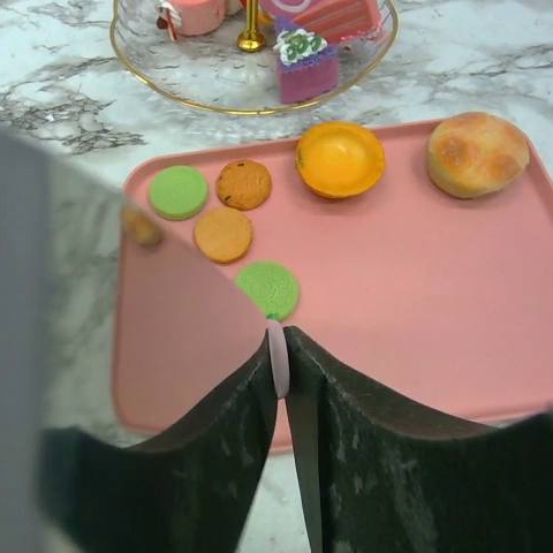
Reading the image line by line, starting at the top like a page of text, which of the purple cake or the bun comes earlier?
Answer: The purple cake
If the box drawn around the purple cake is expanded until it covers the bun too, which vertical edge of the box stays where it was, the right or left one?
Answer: Left
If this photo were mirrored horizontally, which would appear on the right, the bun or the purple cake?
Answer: The purple cake
